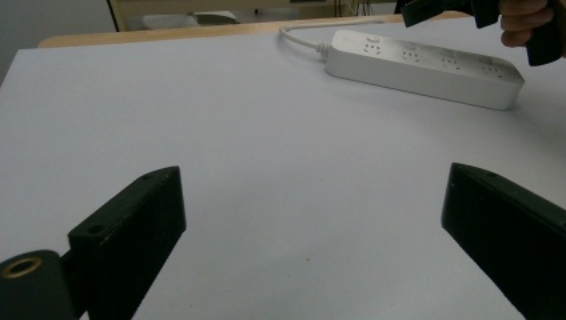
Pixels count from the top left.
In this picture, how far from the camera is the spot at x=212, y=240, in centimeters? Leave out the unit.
17.2

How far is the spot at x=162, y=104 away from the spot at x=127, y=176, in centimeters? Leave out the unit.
9.1

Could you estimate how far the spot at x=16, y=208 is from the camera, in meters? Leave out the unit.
0.177

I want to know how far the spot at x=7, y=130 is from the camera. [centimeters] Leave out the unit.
22.6

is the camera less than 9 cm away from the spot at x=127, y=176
no

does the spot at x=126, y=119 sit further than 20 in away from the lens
no

